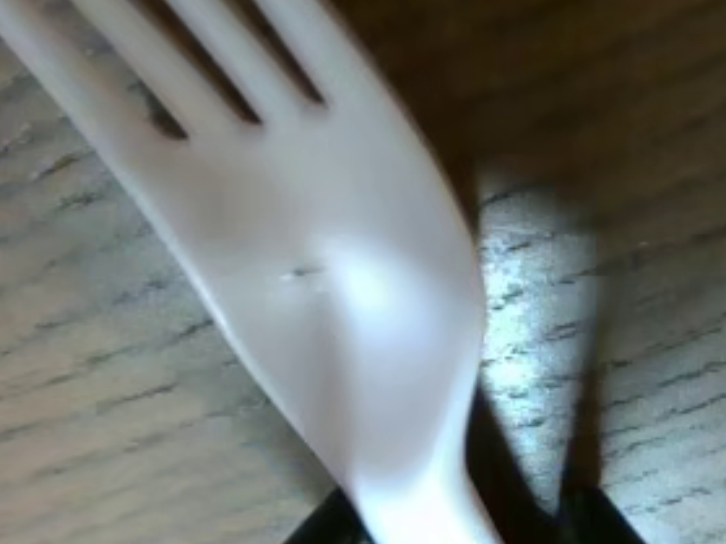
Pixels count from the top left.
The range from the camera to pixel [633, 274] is 73 millimetres.
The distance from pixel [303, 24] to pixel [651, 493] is 61 millimetres.
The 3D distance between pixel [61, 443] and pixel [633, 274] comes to 62 millimetres.
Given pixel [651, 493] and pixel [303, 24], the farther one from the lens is pixel [651, 493].
